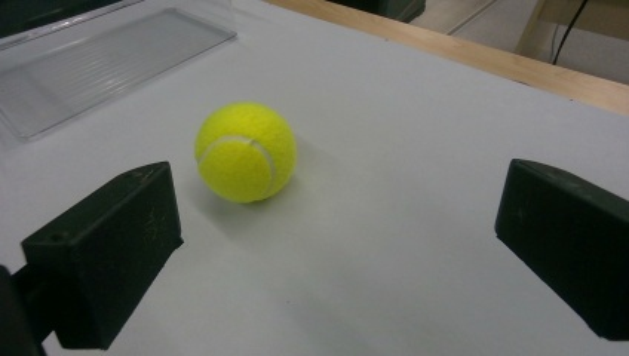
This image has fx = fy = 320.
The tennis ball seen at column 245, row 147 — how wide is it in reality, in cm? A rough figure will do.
6 cm
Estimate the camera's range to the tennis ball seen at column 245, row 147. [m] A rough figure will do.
0.19 m
